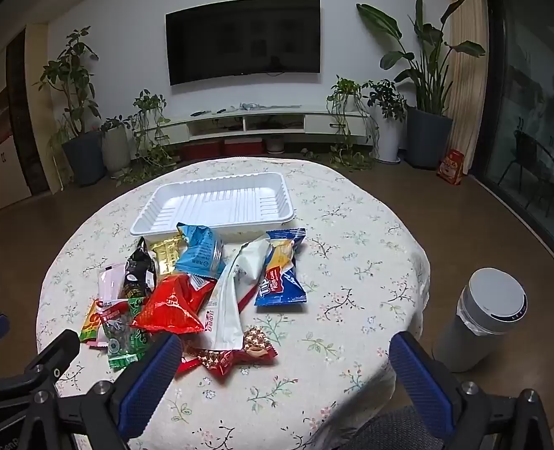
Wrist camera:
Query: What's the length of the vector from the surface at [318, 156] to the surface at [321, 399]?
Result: 208.2 centimetres.
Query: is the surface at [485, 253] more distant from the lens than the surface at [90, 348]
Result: Yes.
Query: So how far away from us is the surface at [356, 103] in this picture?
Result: 188.6 centimetres.
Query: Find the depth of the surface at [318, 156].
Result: 210.6 centimetres.
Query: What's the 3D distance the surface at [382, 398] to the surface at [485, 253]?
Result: 136.4 centimetres.
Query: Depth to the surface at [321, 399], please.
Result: 18.7 centimetres.
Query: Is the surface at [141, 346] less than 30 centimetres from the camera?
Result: Yes.
